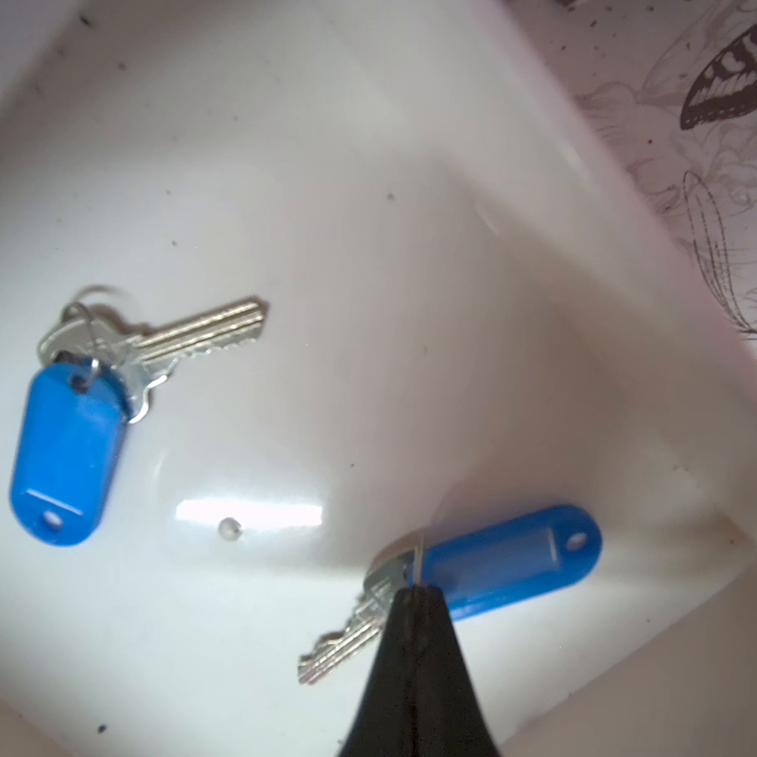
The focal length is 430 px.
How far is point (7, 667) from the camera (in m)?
0.12
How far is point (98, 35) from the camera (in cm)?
8.6
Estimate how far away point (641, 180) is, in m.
0.16
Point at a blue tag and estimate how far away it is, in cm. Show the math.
Location: (71, 434)
Edges: (19, 445), (114, 464)
Span in the image = √((114 − 19)² + (464 − 445)²) = 97 px
Actual span ≈ 2.2 cm
Depth = focal length × actual span ÷ span in the image = 430 × 2.2 ÷ 97 = 9.8 cm
